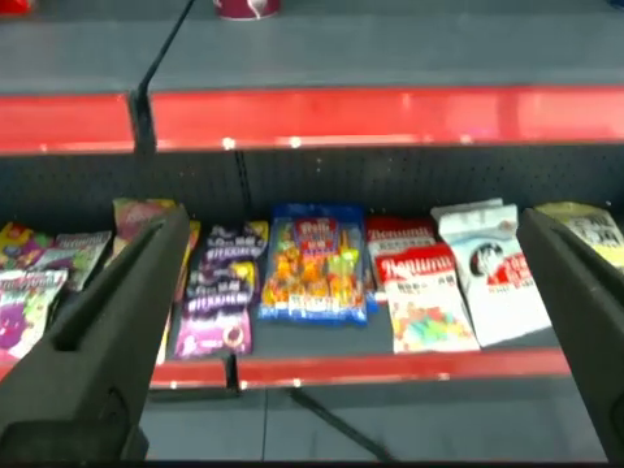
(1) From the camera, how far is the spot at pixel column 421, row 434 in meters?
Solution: 0.883
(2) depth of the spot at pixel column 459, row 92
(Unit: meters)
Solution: 0.300
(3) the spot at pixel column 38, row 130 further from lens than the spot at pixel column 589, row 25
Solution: Nope.
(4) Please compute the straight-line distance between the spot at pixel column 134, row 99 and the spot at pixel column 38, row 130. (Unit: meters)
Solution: 0.082
